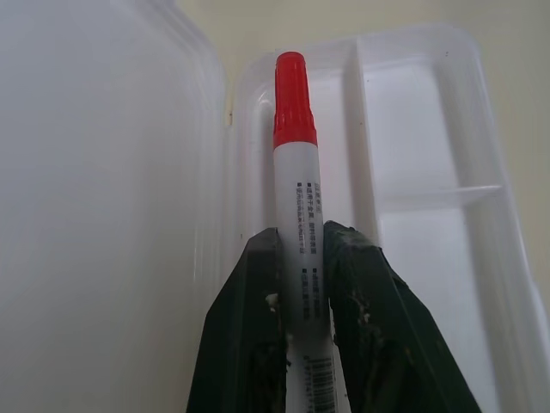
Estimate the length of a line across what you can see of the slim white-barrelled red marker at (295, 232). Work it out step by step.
Real size: about 1.2 cm
Opposite edges: (279, 234), (323, 231)
Apparent size = sqrt((323 - 279)^2 + (234 - 231)^2) = 44 px
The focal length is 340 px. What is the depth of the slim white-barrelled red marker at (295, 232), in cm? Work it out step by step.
Depth = focal length * real size / apparent size = 340 * 1.2 / 44 = 9.3 cm
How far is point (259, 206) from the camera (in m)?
0.127
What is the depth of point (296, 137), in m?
0.100
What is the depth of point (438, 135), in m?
0.129
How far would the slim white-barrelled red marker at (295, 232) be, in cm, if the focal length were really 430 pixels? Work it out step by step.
Depth = focal length * real size / apparent size = 430 * 1.2 / 44 = 11.7 cm
